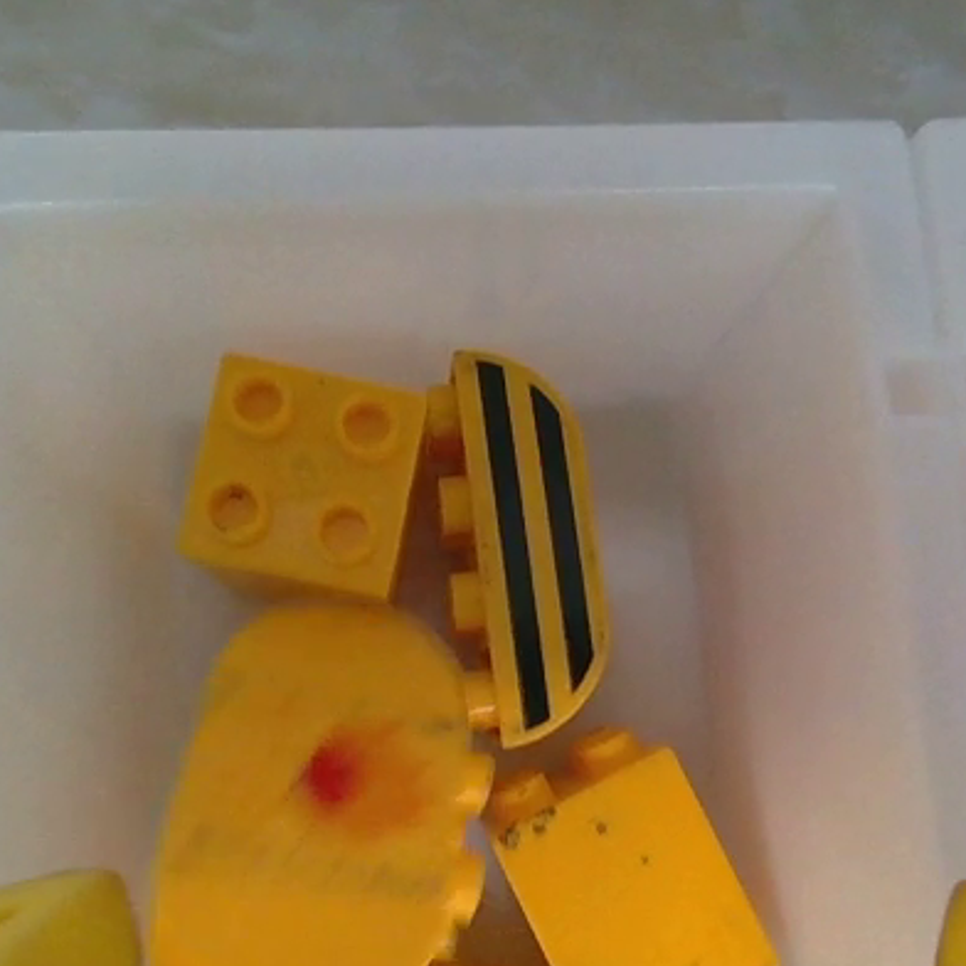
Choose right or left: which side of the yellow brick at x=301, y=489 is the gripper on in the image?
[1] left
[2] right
[2]
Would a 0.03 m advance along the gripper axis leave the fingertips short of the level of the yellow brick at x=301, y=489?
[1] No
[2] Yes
[2]
